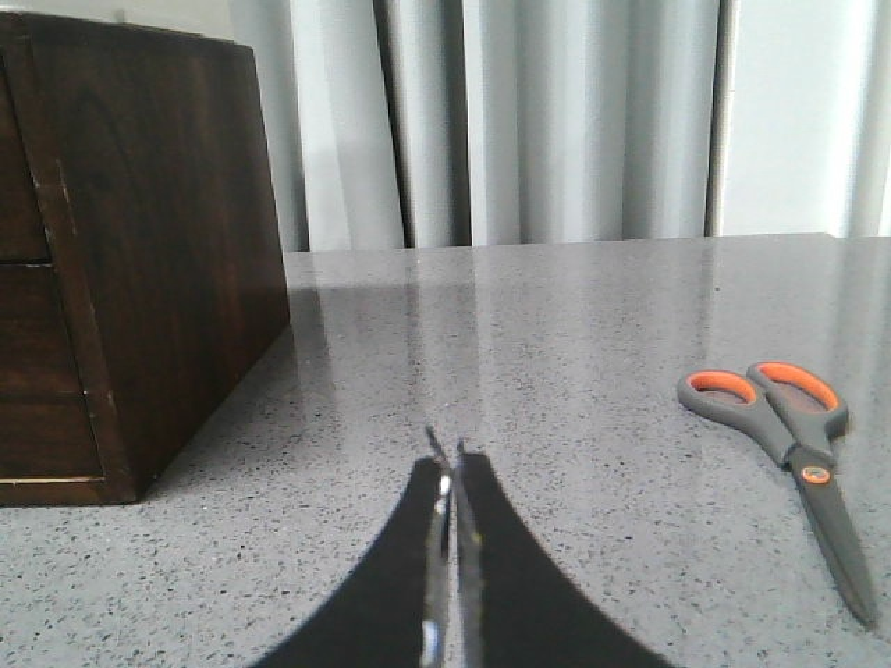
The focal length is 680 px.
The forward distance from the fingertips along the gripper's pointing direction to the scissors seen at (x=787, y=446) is 171 mm.
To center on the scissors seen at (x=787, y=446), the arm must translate right.
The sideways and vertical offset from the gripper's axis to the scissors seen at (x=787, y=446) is 155 mm to the right and 93 mm down.
